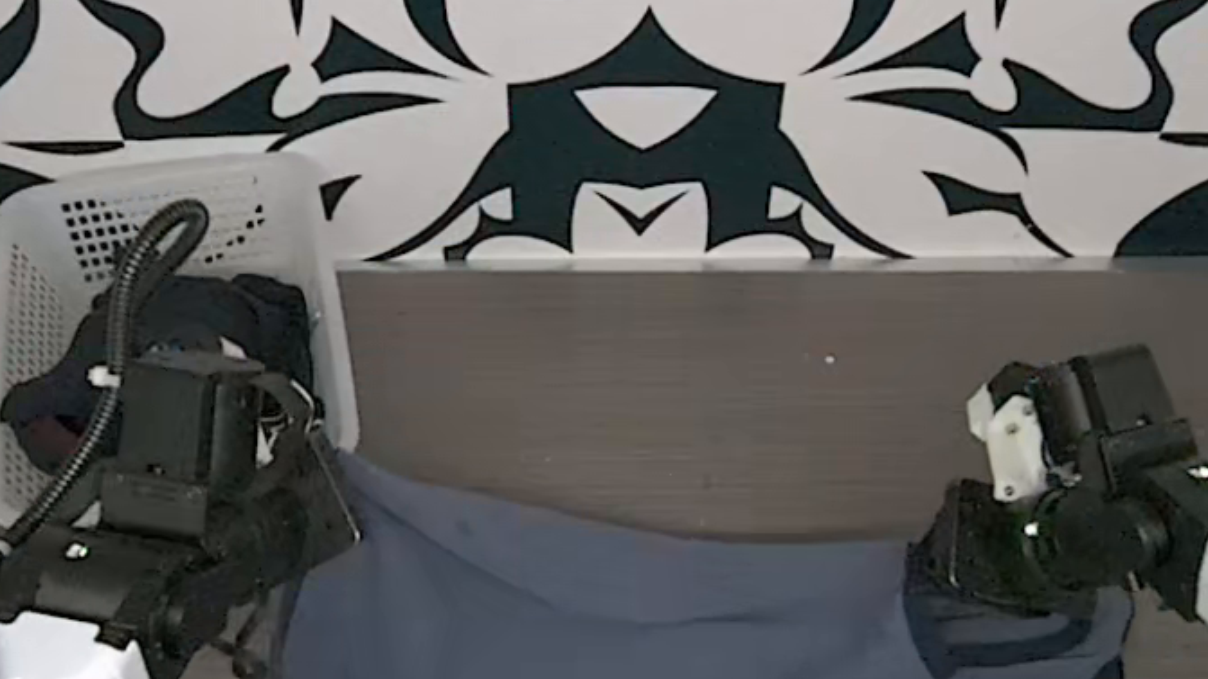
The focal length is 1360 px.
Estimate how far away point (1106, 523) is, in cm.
65.0
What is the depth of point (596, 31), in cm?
109.8
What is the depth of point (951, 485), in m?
0.79
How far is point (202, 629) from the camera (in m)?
0.60
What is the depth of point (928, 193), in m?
1.23
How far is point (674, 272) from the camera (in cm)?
126.5
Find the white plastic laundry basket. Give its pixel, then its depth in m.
(53, 249), 1.170 m
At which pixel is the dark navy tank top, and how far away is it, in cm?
(261, 323), 106.5 cm
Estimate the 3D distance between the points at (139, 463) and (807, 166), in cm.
75.4
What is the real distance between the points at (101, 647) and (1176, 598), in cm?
47.2
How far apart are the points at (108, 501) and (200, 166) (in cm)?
62.5
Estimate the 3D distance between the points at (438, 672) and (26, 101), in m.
0.62
